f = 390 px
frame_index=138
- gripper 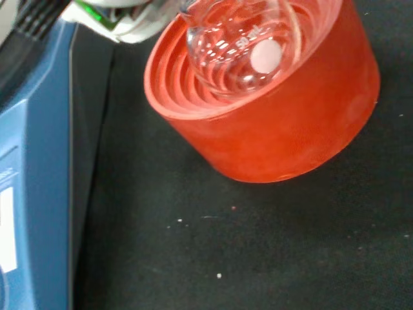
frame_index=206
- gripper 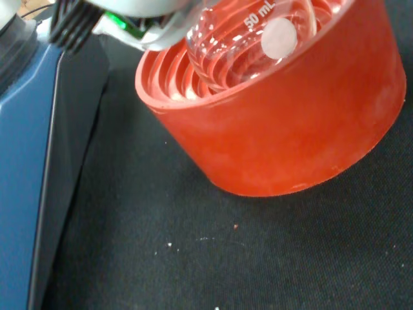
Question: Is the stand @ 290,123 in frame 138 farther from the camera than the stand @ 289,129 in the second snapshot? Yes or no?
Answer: yes

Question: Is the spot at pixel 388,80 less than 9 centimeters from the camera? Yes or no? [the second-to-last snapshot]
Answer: no

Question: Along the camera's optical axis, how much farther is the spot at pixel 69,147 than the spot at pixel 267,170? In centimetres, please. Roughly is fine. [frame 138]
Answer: 6 centimeters

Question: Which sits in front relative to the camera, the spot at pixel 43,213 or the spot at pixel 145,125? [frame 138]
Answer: the spot at pixel 43,213

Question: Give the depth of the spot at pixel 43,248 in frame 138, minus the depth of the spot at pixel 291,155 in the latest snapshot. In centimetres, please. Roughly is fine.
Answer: 5 centimeters

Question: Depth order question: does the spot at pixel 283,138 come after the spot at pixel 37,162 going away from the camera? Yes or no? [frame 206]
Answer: no

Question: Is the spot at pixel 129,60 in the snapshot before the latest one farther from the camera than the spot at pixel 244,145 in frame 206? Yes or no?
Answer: yes

